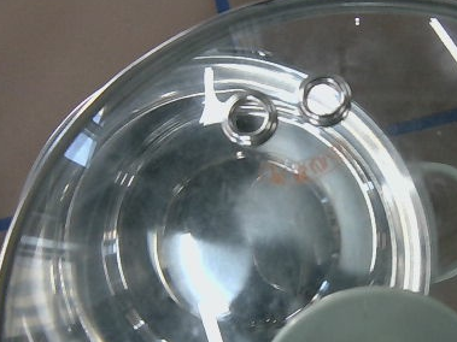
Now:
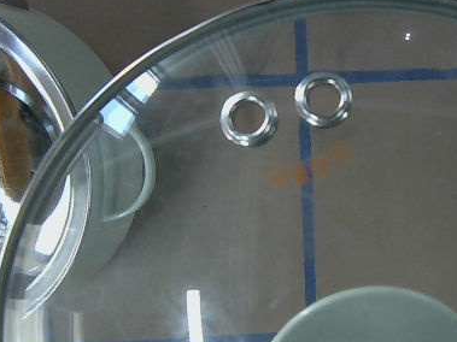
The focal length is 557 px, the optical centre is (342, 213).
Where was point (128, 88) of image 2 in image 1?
moved
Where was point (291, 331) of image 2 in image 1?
moved
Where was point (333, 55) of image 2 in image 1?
out of view
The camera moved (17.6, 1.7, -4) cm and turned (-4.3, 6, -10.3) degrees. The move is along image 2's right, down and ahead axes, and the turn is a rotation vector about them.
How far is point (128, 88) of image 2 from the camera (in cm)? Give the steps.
Match in image 1: it moved, so can't triangulate
Depth ≈ 18.0 cm
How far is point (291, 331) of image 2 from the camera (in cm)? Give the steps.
Match in image 1: it moved, so can't triangulate
Depth ≈ 15.2 cm
